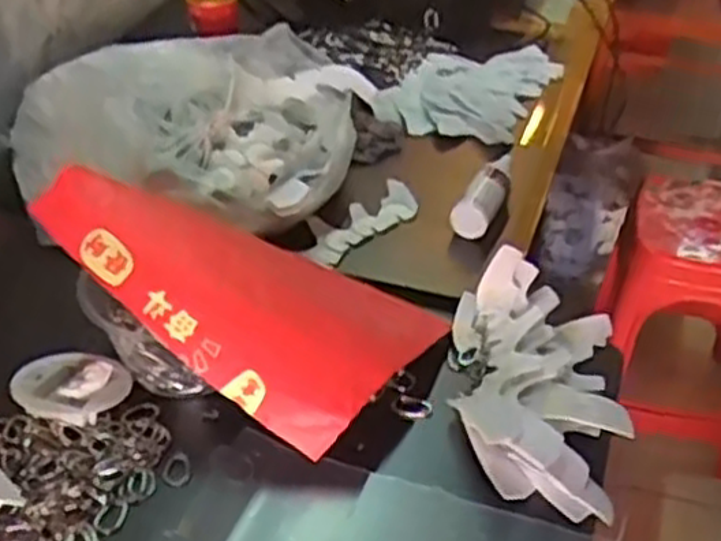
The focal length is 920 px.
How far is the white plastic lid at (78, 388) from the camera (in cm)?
73.1
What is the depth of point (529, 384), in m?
0.73
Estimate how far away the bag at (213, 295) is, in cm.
75.3
